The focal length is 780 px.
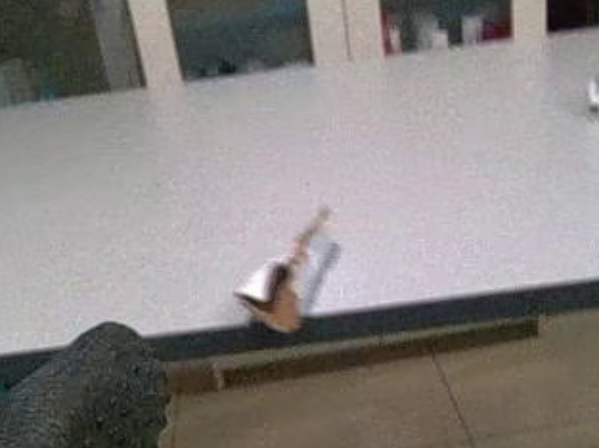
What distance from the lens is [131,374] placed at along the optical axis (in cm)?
9.2

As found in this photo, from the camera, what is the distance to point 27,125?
91.1cm

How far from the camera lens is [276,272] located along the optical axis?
15.20 inches

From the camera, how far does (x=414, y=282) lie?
1.296 ft

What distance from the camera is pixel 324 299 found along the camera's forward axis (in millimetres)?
389

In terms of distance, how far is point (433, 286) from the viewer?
38.7 centimetres

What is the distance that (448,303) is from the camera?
0.374 meters

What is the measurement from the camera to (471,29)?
4.844ft

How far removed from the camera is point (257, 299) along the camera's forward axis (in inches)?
14.47
